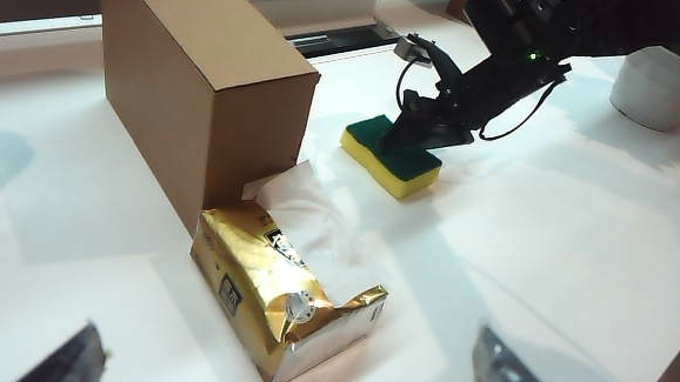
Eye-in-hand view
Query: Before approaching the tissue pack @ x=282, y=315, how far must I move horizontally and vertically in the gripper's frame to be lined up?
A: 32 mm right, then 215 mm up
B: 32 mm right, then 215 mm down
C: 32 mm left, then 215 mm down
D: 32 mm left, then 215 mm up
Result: C
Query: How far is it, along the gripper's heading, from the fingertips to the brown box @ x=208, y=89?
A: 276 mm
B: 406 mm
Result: A
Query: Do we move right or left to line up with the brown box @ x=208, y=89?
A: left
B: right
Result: A
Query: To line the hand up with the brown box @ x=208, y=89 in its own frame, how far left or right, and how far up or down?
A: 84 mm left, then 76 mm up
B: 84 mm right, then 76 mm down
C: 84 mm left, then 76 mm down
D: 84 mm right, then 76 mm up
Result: C
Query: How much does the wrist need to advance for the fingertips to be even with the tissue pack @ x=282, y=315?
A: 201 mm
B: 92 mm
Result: A
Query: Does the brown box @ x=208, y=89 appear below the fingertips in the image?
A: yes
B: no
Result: B
